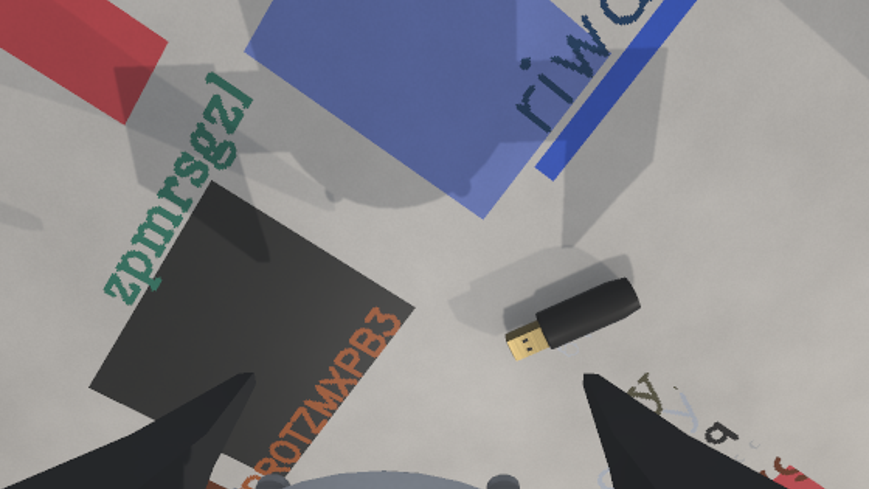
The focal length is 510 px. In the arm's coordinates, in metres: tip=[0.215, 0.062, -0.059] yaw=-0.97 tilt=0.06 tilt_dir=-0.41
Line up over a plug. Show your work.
Plug: pixel (574, 319)
Where the gripper would land: (421, 319)
Gap right in the image ≈ 0.048 m
Gap up in the image ≈ 0.005 m
Image right, in the arm's axes = (cos(yaw), sin(yaw)) = (cos(-0.97), sin(-0.97)) = (0.565, -0.825)
Image up, in the arm's axes = (-sin(yaw), cos(yaw)) = (0.825, 0.565)
Move = gap right × image right + gap up × image up = 0.048 × (0.565, -0.825) + 0.005 × (0.825, 0.565) = (0.031, -0.037) m
New position = tip + move = (0.215, 0.062) + (0.031, -0.037) = (0.246, 0.025) m
Distance to move = √(0.031² + (-0.037)²) = 0.048 m
Lined up before the move (within 0.02 m)? 0.048 ≥ 0.02, so no
